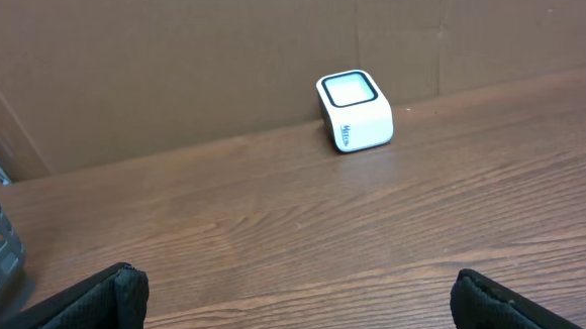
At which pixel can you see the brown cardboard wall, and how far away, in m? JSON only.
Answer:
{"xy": [174, 56], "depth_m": 0.572}

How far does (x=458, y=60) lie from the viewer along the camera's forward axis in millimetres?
595

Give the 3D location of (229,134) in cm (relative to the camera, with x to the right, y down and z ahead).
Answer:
(-12.4, -5.8, 64.8)

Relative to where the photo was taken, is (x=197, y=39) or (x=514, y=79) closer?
(x=197, y=39)

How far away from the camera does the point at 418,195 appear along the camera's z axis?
381mm

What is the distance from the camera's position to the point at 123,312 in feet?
0.289

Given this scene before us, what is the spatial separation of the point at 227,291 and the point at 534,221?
0.304m

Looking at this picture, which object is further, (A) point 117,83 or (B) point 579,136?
(A) point 117,83

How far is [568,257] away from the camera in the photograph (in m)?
0.273

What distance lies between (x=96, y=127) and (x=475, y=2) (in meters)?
0.721

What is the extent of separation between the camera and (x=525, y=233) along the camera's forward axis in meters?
0.303

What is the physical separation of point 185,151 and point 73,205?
19.7cm

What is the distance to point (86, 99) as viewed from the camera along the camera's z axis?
23.82 inches

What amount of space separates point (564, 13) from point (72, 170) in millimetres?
978

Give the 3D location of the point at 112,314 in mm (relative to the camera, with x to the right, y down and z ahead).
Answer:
(-46, 39, 84)

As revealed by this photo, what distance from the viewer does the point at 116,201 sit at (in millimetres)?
500

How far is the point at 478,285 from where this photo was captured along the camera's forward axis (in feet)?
0.271

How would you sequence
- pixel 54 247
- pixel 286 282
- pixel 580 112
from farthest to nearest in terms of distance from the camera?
pixel 580 112
pixel 54 247
pixel 286 282
